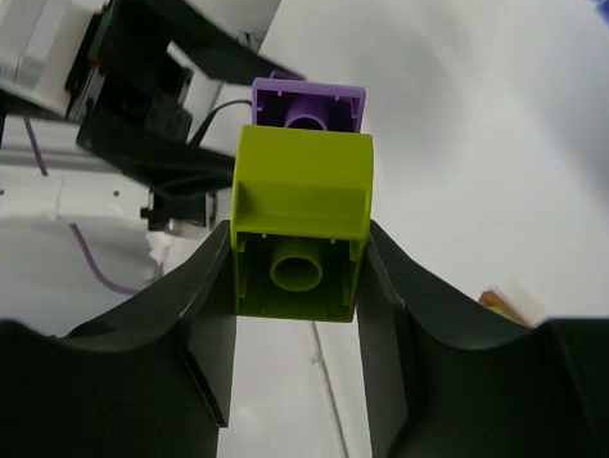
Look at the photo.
[request] Before I do anything, I need to know how wide the lime-green lego is. Give it in centimetres.
[reply] 3.2
[request] Report the depth value at the lime-green lego. Give it in centimetres.
[reply] 11.5
